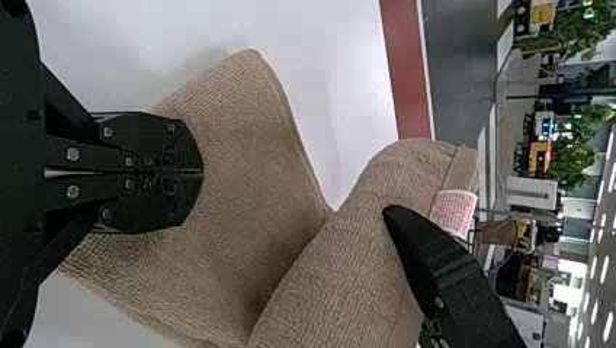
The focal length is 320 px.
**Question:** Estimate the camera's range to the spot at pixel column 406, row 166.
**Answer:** About 19.2 centimeters

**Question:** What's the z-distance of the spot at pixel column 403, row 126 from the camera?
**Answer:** About 256.4 centimeters

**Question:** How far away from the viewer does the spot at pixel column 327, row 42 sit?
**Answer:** About 32.0 centimeters

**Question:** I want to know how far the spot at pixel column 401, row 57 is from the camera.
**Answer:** About 243.4 centimeters

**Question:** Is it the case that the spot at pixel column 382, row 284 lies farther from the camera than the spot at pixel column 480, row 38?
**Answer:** Nope

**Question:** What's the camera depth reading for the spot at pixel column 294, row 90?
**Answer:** About 29.0 centimeters

